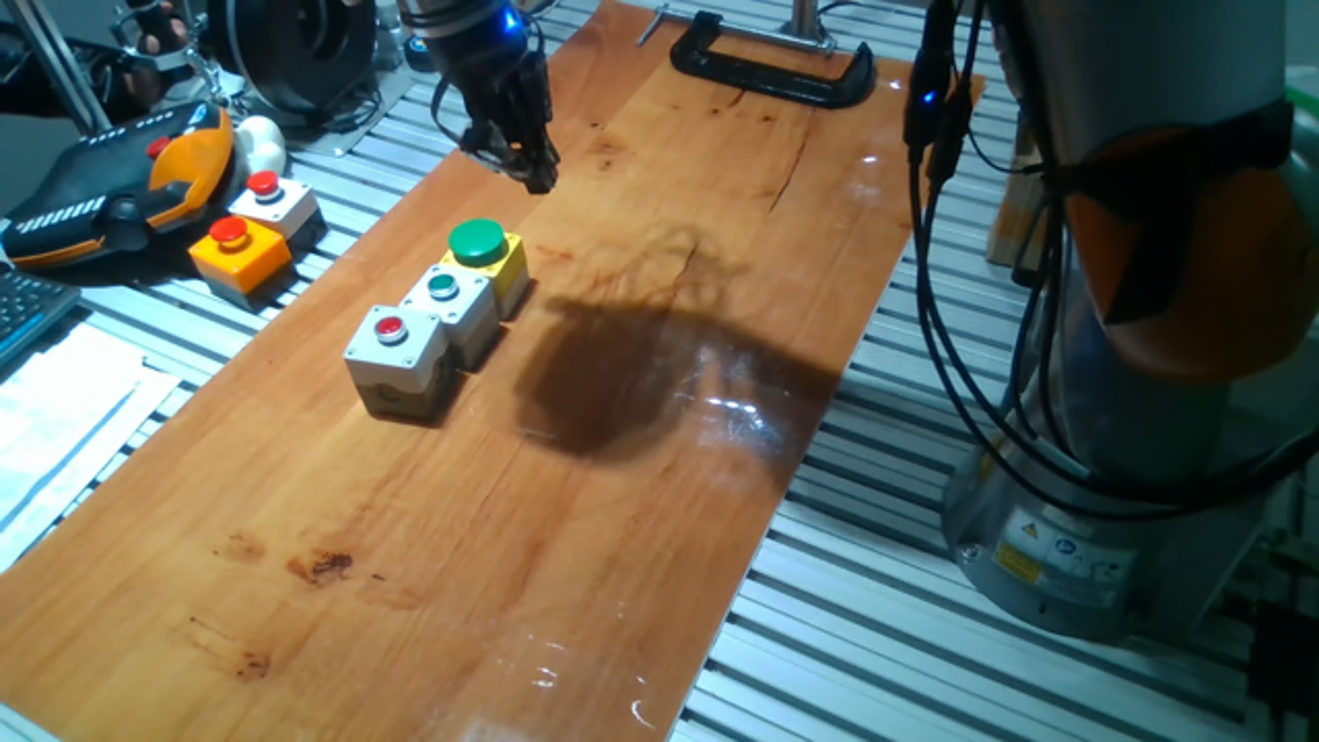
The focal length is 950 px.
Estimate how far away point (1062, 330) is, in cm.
69.2
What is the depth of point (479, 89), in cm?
73.8
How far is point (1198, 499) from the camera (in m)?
0.662
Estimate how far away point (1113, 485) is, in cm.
65.9
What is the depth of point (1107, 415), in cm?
66.0
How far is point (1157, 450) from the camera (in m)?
0.648
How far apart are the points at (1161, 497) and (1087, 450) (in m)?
0.058
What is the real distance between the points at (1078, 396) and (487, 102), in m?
0.495
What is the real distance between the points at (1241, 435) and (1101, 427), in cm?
9.7
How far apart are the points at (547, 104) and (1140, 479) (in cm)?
55.3
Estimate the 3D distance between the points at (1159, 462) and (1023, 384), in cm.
10.7
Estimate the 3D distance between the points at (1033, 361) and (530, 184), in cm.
44.0
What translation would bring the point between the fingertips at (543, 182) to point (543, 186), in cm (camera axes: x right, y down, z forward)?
0.2, 0.7, -1.5
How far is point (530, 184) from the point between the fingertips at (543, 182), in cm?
2.2
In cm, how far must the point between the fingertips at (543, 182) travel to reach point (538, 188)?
2.2
